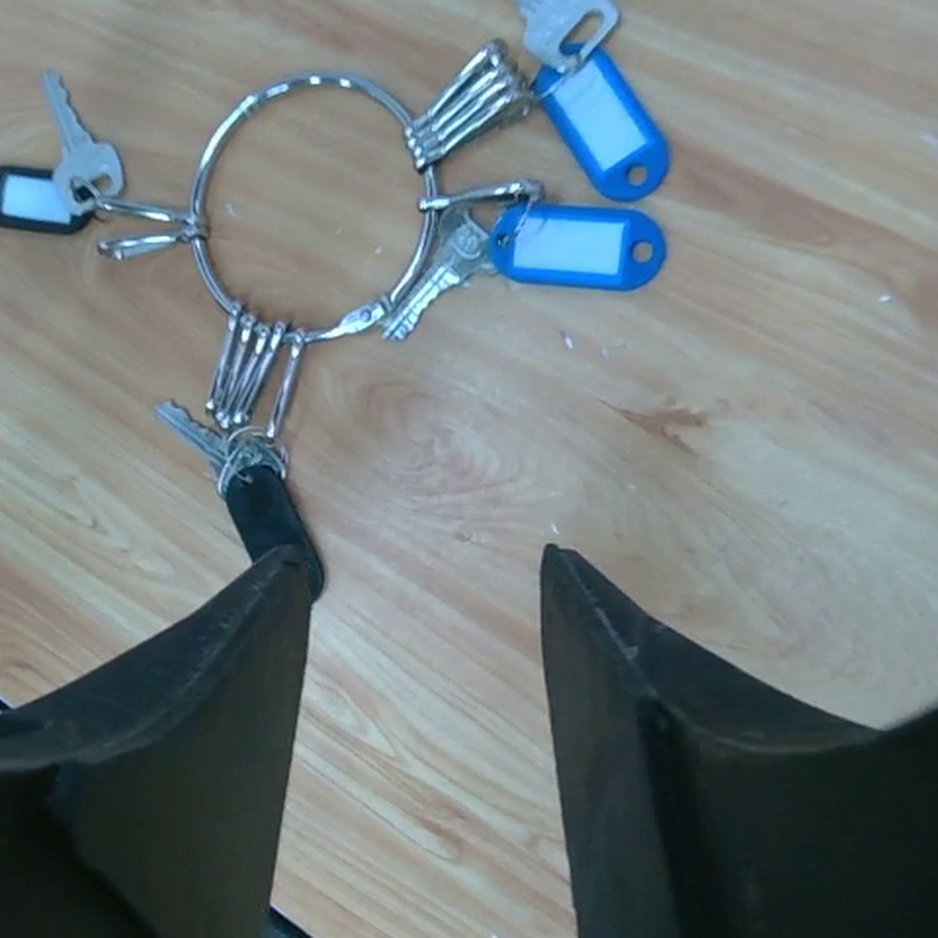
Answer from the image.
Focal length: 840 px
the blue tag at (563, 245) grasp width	2.2 centimeters
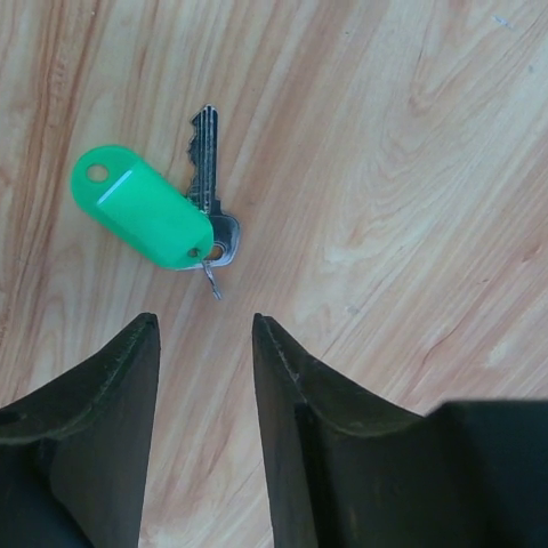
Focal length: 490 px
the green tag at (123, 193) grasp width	2.2 centimeters
